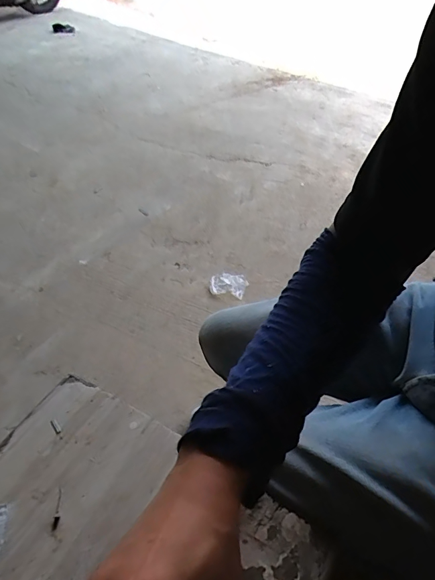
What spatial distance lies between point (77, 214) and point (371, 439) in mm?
1457

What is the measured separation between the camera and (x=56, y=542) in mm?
372

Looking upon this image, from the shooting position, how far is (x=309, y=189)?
1.71m

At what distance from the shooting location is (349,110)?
91.41 inches

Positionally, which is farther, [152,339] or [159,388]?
[152,339]

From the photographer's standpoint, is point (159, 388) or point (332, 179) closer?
point (159, 388)

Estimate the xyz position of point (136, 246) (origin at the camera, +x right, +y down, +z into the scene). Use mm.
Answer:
(-284, -153, 1378)

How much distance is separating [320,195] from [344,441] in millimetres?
1412

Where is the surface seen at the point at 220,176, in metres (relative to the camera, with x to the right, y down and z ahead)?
(0.016, -0.520, 1.776)

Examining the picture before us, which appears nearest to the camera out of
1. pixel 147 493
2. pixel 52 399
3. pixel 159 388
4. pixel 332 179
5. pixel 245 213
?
pixel 147 493

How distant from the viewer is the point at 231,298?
1.23 metres

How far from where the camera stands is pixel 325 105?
234.2 cm

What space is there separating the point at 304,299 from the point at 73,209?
146.8cm

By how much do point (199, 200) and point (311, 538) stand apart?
54.81 inches

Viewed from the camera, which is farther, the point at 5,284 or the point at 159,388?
the point at 5,284

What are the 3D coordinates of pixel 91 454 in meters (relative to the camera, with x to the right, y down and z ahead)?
(-0.135, 0.177, 0.426)

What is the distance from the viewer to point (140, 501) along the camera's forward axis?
1.286 feet

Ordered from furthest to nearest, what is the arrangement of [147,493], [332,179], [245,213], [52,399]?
[332,179] → [245,213] → [52,399] → [147,493]

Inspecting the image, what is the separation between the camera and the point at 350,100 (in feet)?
7.86

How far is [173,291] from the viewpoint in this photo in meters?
1.26

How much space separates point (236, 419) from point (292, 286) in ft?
0.43

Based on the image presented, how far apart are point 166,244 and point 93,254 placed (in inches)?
11.03

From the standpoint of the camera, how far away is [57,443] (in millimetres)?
437
